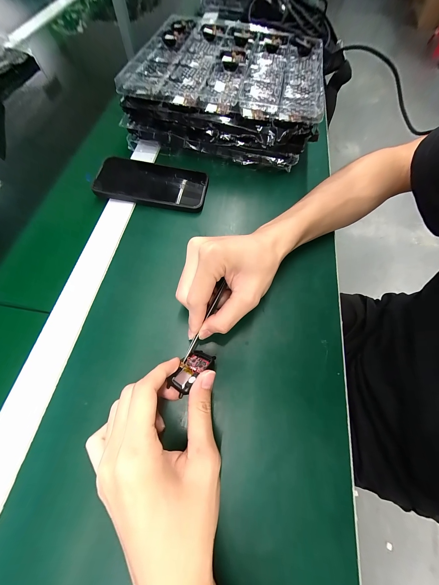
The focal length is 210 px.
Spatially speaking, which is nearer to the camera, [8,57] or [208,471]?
[208,471]

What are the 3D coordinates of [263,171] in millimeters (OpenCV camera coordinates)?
(74, -203, 348)

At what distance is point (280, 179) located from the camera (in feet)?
1.145

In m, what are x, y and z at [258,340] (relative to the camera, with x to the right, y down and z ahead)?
(0.045, 0.056, 0.238)

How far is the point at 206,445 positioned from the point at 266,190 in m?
0.352

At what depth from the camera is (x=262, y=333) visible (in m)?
0.240

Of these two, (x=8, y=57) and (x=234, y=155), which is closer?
(x=234, y=155)

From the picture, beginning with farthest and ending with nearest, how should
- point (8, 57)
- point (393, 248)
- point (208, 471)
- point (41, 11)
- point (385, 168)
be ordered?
point (393, 248) > point (41, 11) > point (8, 57) > point (385, 168) > point (208, 471)

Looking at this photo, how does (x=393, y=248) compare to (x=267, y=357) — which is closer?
(x=267, y=357)

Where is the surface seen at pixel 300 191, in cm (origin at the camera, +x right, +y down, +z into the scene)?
(13.5, -17.0, 34.7)

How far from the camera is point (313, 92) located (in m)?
0.299

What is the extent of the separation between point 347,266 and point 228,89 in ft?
3.964

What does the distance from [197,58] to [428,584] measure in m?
1.598

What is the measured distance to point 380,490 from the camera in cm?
33.0

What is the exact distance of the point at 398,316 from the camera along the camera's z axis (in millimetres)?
352

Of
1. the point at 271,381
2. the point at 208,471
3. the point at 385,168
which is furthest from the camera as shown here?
the point at 385,168

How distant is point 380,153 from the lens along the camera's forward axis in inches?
11.63

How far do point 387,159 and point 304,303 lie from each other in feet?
0.796

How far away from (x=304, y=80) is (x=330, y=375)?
42.9cm

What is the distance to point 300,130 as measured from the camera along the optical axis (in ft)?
0.953

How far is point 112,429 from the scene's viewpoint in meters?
0.166

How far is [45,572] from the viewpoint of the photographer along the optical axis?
1.387 feet

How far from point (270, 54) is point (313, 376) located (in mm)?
501
